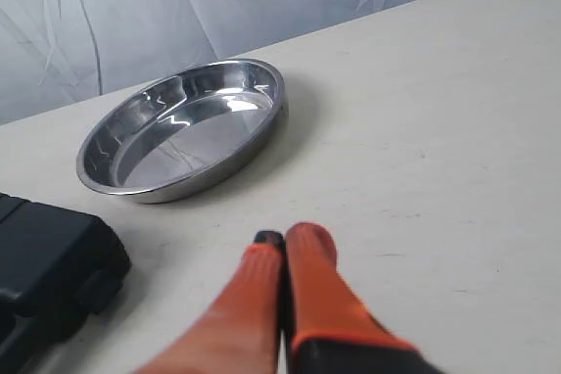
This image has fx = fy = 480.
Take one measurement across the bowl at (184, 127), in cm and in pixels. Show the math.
Physical span ~ 21.7 cm
Edge pixels: (80, 179), (284, 89)
Span in the image = sqrt((284 - 80)**2 + (179 - 89)**2) = 223 px
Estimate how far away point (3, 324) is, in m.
0.35
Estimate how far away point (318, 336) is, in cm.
7.2
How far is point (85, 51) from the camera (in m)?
0.79
